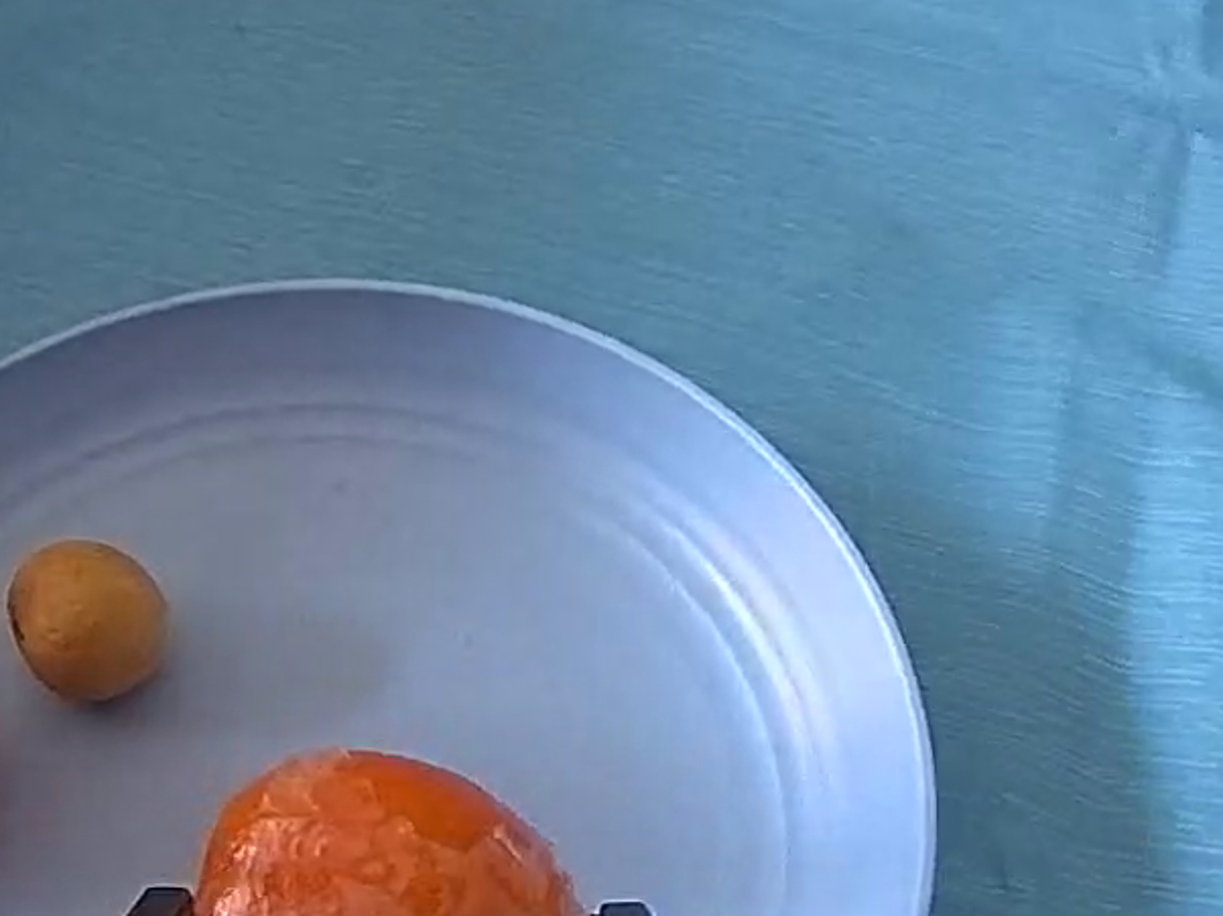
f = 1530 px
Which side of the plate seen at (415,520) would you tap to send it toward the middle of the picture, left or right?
Left.

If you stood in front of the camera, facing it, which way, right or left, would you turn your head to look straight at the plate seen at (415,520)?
Right.

